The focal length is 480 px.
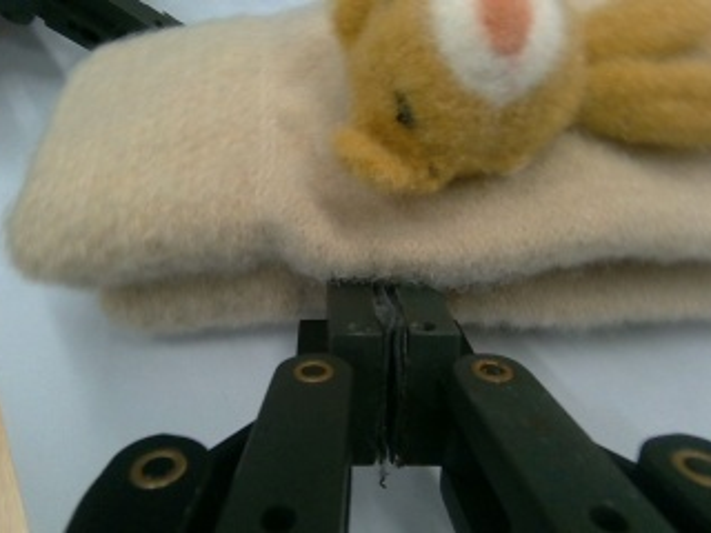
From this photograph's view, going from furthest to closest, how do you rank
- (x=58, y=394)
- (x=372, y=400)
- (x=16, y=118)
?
(x=16, y=118) > (x=58, y=394) > (x=372, y=400)

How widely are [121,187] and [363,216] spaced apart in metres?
0.058

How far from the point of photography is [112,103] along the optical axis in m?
0.119

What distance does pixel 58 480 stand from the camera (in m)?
0.117

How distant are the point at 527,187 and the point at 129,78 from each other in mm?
102

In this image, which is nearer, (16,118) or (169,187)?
(169,187)

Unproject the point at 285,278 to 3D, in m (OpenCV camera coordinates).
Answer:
(-0.016, 0.003, 0.106)

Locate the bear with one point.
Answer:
[461, 76]

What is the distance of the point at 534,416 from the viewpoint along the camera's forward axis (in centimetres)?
6.3

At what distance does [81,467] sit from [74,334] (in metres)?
0.035

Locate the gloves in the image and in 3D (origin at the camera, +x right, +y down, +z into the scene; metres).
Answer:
(227, 167), at (-0.030, -0.023, 0.111)

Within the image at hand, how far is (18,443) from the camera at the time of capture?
0.403 ft

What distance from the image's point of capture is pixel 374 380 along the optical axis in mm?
79

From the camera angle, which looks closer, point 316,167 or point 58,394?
point 316,167

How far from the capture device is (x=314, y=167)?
9.2 cm

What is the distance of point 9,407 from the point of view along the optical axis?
0.417 ft

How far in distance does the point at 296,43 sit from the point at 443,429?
90mm

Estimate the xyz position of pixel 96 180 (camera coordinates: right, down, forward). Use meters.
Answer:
(-0.060, -0.020, 0.109)

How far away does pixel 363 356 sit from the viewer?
0.257ft
